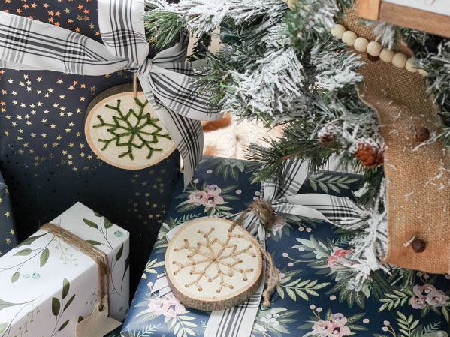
Looking at the wood slice ornament @ (212, 264), how wide is it?

9.1cm

distance from the black and white plaid ribbon @ (242, 317) to the wood slice ornament @ (212, 264)?

5.8cm

Give an estimate of the distance between the brown twine @ (267, 223) and the burlap ribbon @ (409, 160).

23.3cm

I want to know how far the burlap ribbon @ (409, 160) is from the camera.

95.8cm

